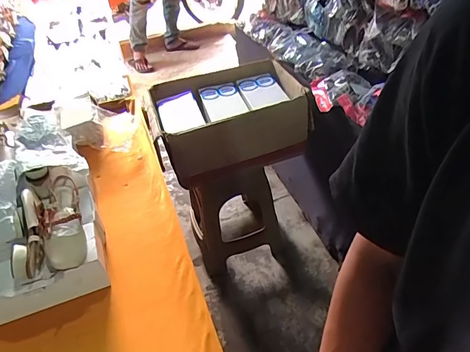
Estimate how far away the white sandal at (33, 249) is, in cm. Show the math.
Endpoints: (32, 191), (23, 281)
Actual size ~ 19.8 cm
Size in pixels = sqrt((32 - 23)**2 + (281 - 191)**2) = 90 px
Focal length ~ 400 px
Distance from the camera = focal length * actual size / size in pixels = 400 * 19.8 / 90 = 88.0 cm
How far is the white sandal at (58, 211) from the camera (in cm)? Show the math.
Endpoints: (44, 166), (62, 270)
Actual size ~ 23.5 cm
Size in pixels = sqrt((62 - 44)**2 + (270 - 166)**2) = 106 px
Distance from the camera = focal length * actual size / size in pixels = 400 * 23.5 / 106 = 88.7 cm
